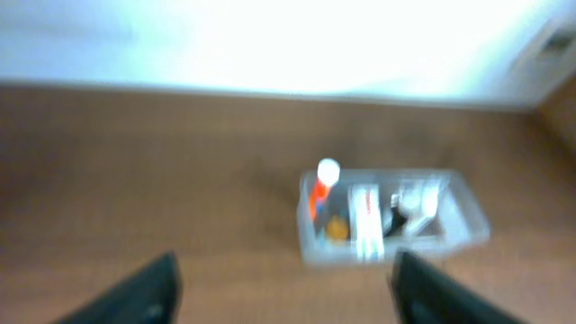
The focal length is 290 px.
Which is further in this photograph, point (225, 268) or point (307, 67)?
point (307, 67)

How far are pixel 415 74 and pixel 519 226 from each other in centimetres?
44.0

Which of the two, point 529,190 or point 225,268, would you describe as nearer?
point 225,268

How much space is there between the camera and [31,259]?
426mm

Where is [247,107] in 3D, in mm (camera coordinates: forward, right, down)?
(715, -101, -134)

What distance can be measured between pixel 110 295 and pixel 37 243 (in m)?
0.519

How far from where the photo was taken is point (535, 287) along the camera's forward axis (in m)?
0.547

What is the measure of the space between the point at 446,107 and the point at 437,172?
285 millimetres

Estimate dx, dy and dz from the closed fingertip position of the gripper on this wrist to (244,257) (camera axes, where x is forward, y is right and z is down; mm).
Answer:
(389, -74, 125)

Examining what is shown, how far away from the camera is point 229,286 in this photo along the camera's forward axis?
452 mm

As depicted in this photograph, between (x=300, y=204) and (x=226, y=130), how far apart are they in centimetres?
26.1

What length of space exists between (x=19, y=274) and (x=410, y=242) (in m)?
0.620

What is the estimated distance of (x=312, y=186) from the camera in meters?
0.484

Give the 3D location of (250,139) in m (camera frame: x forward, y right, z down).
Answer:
(0.652, -0.086, -0.050)

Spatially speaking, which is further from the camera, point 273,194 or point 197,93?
point 197,93

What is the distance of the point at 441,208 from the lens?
59.4 centimetres

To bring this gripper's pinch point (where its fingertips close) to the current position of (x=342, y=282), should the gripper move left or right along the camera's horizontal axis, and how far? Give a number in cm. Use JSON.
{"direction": "right", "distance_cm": 9.0}

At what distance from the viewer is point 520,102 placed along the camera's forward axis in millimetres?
929

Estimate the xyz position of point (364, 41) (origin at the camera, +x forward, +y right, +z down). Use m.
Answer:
(0.685, 0.178, -0.284)

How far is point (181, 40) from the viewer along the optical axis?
2.036ft

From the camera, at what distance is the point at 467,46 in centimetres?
73.5

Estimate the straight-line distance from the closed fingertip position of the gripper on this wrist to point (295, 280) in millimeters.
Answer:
413

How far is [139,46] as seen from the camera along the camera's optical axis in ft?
2.022

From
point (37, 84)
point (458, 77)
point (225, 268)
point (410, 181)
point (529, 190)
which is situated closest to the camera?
point (225, 268)

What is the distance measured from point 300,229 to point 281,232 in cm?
3.6

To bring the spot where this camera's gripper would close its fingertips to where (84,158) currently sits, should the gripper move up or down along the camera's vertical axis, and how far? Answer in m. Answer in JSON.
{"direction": "up", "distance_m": 0.040}

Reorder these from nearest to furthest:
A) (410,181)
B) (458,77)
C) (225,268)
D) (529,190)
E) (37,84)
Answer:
(225,268)
(410,181)
(37,84)
(529,190)
(458,77)
